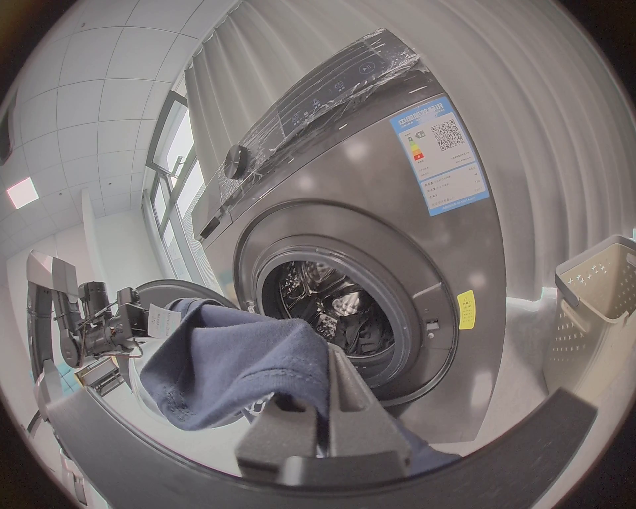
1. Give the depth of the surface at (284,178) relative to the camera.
0.225 m
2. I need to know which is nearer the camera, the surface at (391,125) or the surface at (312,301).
the surface at (391,125)
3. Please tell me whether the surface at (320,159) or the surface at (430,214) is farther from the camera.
the surface at (320,159)
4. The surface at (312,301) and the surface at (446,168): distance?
0.591 m
